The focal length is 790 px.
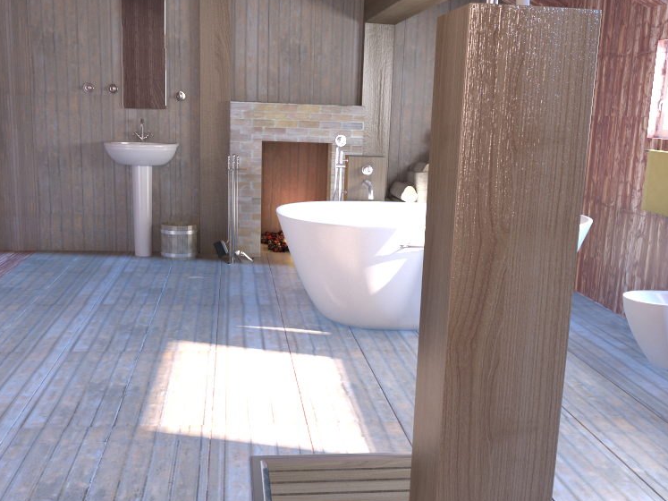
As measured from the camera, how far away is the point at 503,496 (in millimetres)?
1673

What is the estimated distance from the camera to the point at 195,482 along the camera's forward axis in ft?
8.88

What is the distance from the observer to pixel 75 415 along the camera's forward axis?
3259 mm

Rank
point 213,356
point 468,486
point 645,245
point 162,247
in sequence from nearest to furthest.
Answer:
1. point 468,486
2. point 213,356
3. point 645,245
4. point 162,247

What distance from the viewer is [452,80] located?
1590mm

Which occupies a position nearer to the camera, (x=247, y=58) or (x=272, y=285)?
(x=272, y=285)

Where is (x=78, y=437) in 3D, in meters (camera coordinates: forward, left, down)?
(3.05, 0.99, 0.72)

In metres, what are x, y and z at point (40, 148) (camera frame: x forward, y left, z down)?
(6.66, 2.44, -0.85)

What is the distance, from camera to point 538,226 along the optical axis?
1573mm

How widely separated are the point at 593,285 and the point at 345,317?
6.81 ft

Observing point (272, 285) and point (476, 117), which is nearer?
point (476, 117)

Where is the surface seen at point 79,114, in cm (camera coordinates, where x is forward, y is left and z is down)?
(665, 212, -112)

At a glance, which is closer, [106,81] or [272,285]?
[272,285]

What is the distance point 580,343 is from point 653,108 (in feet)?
5.17

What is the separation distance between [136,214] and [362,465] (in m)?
4.28

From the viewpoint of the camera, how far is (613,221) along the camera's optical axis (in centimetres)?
540

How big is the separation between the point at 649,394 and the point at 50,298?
12.0 ft

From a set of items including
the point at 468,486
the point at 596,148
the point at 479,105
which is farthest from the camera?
the point at 596,148

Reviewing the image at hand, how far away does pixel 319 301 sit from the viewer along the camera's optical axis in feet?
15.4

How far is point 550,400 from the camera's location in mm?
1643

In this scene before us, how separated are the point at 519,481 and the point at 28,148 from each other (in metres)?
5.94

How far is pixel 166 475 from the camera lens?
9.04ft

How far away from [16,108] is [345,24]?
111 inches
